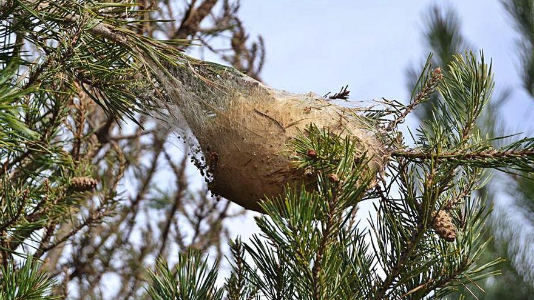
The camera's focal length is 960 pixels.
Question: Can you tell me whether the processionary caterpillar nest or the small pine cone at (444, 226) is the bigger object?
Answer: the processionary caterpillar nest

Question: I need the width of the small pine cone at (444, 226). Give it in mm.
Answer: ~20 mm

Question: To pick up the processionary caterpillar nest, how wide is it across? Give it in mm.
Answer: ~142 mm

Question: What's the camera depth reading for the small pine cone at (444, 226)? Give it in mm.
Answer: ~997 mm

